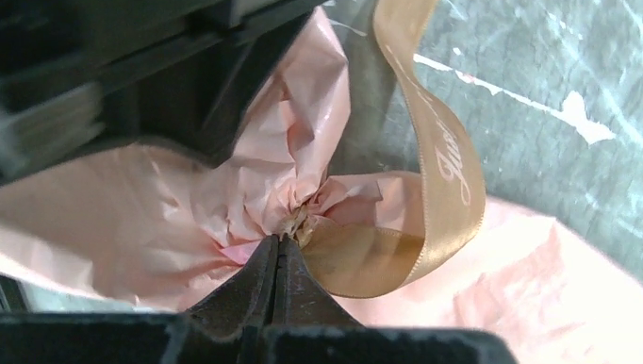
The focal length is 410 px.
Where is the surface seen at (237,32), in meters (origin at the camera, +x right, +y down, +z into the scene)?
(-0.016, -0.027, 0.075)

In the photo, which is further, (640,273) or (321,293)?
(640,273)

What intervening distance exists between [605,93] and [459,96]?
7.3 centimetres

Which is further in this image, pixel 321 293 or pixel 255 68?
pixel 255 68

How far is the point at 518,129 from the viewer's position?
195 millimetres

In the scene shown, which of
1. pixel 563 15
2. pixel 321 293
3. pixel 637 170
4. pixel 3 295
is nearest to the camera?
pixel 321 293

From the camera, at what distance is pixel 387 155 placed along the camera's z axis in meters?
0.19

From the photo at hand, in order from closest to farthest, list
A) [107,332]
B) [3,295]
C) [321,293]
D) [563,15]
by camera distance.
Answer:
[107,332] → [321,293] → [3,295] → [563,15]

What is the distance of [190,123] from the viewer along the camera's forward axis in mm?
123

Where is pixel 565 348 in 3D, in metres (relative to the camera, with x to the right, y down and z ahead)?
(0.130, 0.089, 0.219)

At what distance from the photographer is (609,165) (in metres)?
0.21

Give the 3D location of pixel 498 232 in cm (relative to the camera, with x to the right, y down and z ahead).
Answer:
(8.4, 2.4, 19.7)

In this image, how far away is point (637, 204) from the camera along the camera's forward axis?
214 mm

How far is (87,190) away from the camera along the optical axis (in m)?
0.13

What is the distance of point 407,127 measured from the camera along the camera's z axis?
0.19m

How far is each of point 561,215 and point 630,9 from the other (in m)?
0.10

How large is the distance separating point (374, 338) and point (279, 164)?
0.412 feet

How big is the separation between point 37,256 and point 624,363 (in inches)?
11.31

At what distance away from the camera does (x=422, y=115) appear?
14.4 centimetres

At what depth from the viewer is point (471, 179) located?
148 mm

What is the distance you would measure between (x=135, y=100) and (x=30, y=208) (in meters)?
0.06

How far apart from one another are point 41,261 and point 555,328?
23.4cm

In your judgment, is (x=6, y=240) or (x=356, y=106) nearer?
(x=6, y=240)
